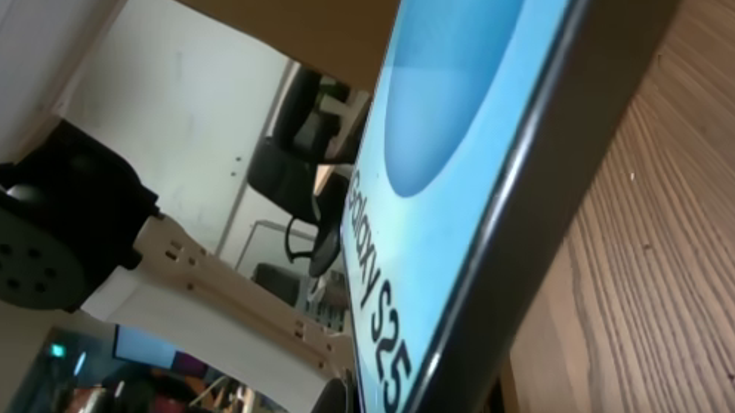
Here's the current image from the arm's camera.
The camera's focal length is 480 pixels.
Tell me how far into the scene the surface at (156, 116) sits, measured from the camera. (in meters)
3.18 m.

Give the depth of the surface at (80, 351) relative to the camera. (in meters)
3.74 m.

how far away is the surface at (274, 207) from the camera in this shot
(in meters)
3.47 m.

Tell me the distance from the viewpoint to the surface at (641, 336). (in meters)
0.33 m.

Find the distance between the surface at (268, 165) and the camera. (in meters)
3.01 m.

